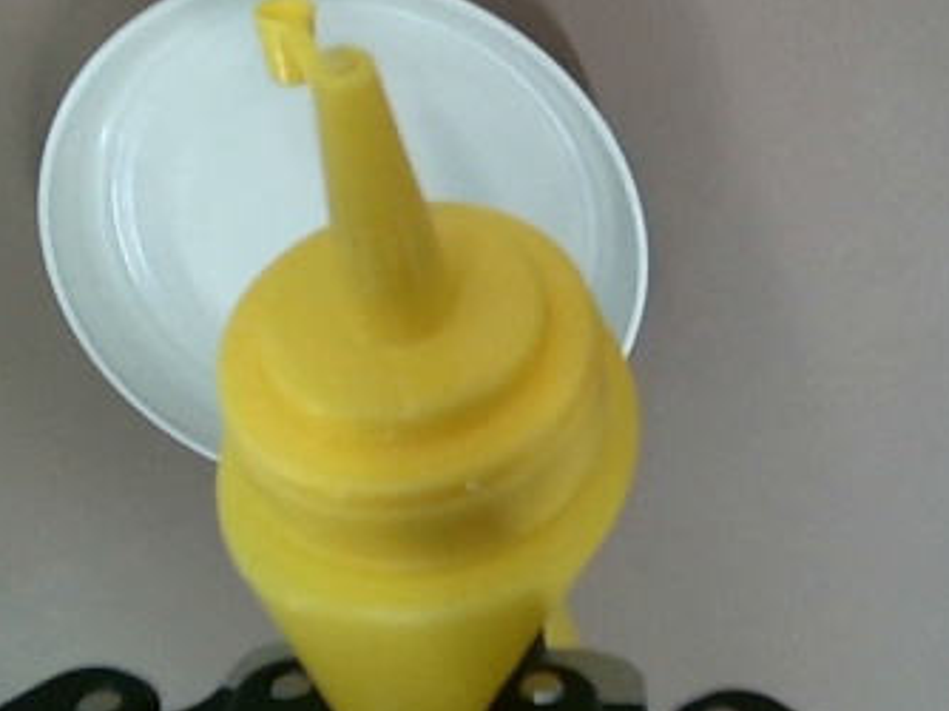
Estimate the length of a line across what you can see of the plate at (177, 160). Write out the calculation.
True size ~ 18.8 cm
Edge pixels: (47, 260), (597, 116)
Size in pixels = sqrt((597 - 47)**2 + (260 - 116)**2) = 569 px
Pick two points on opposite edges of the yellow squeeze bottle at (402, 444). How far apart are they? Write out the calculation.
True size ~ 4.6 cm
Edge pixels: (226, 424), (632, 471)
Size in pixels = sqrt((632 - 226)**2 + (471 - 424)**2) = 409 px
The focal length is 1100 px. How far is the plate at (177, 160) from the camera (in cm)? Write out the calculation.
Depth = focal length * true size / size in pixels = 1100 * 18.8 / 569 = 36.3 cm
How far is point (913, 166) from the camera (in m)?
0.371
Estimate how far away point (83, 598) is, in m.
0.479
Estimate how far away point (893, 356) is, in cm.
41.2
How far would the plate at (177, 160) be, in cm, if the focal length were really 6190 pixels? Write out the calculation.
Depth = focal length * true size / size in pixels = 6190 * 18.8 / 569 = 204.5 cm
